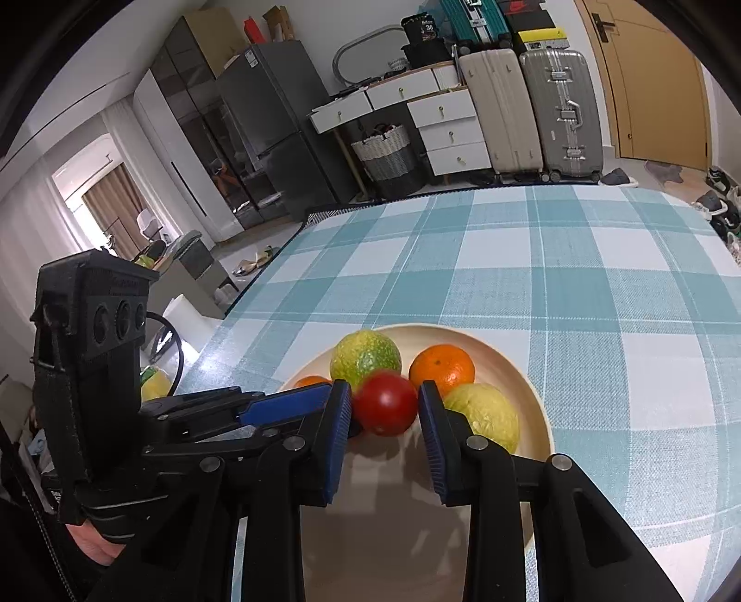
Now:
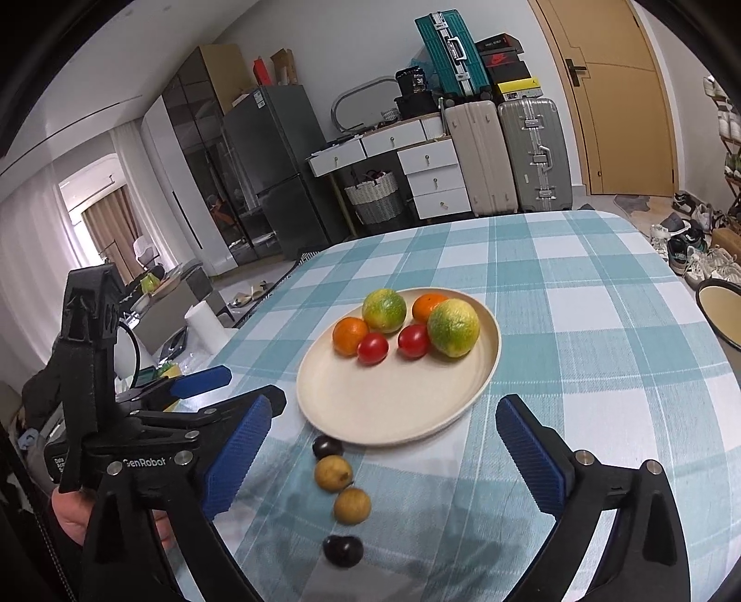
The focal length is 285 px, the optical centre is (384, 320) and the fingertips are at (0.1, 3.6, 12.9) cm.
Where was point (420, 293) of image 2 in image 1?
[425, 339]
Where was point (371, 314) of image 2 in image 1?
[344, 376]
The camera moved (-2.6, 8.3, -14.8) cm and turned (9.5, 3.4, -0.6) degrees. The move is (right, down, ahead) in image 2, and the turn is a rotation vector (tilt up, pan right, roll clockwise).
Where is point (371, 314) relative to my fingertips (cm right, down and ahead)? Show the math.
Match in image 1: (344, 376)
Lens distortion: small
Corrected for the turn = (344, 376) rotated by (-9.5, -3.4, 0.6) degrees = (323, 428)
Disparity in y = 428 − 314 = 114 px
Pixels from centre = 428 − 320 = 108 px
Depth = (focal length × move down − pixels from centre × move ahead) ÷ disparity = (285 × 8.3 − 108 × (-14.8)) ÷ 114 = (2365.5 − (-1598.4)) ÷ 114 = 3963.9 ÷ 114 = 34.8 cm
Right of the camera = (x − centre x) × depth ÷ focal length = (371 − 384) × 34.8 ÷ 285 = -1.6 cm
Down from the camera = (y − centre y) × depth ÷ focal length = (314 − 320) × 34.8 ÷ 285 = -0.7 cm
From the fingertips = (right, down, depth) − fingertips = (-1.6, -0.7, 34.8) − (0.1, 3.6, 12.9) = (-1.7, -4.3, 21.9) cm
Between the fingers? no
